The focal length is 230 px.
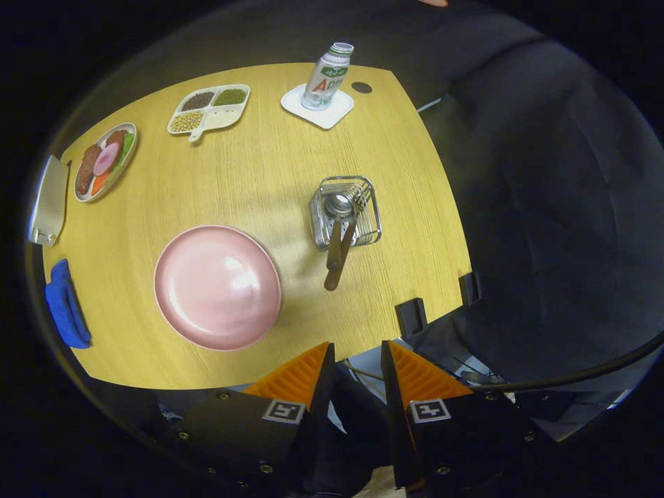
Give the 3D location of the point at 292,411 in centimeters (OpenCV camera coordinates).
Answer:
(-1.7, 6.6, 6.0)

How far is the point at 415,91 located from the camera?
62.4cm

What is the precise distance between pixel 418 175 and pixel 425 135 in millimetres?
155

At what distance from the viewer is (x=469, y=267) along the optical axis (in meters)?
0.456

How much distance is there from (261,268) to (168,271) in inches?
6.16

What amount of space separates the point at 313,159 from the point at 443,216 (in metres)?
0.305

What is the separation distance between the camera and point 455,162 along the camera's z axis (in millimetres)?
704

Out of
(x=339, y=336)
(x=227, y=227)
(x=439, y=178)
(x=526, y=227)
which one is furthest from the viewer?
(x=526, y=227)

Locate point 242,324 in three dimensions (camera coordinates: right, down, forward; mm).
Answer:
(-140, 128, 309)

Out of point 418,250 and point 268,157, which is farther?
point 418,250

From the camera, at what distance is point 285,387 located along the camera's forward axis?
8.4cm

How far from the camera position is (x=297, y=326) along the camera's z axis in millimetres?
342

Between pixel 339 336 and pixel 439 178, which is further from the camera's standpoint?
pixel 439 178

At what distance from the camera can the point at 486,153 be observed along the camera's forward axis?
1.854 ft

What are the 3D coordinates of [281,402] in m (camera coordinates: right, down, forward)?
(-0.022, 0.066, 0.065)

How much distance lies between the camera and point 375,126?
17.00 inches

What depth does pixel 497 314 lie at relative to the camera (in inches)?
32.58

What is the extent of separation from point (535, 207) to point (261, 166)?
0.776m

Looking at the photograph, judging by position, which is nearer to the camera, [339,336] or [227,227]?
[227,227]

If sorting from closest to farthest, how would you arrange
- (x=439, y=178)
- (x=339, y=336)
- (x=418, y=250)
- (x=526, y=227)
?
(x=339, y=336), (x=418, y=250), (x=439, y=178), (x=526, y=227)

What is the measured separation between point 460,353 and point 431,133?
173.7cm

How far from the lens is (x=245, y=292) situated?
1.045ft

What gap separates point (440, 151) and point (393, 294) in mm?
702
